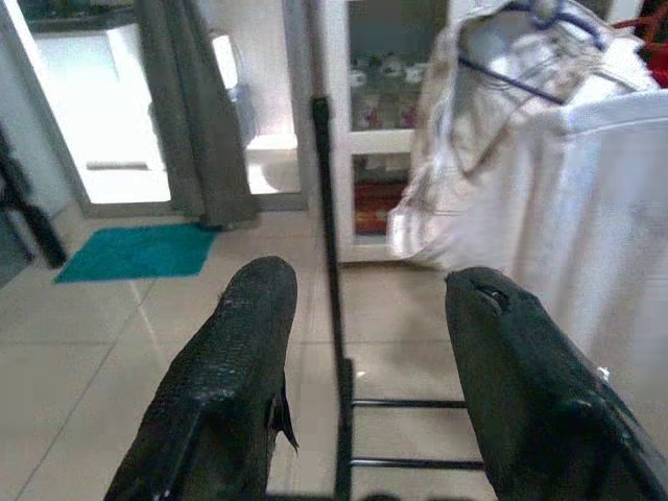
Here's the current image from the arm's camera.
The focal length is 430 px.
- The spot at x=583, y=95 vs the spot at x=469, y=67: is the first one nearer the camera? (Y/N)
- Y
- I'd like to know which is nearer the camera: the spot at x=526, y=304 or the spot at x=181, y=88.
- It looks like the spot at x=526, y=304 is nearer.
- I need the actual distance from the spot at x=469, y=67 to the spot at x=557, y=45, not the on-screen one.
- roughly 84 millimetres
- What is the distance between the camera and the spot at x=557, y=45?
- I'd say 389 millimetres.
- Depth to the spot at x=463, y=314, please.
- Somewhere near 88 millimetres.
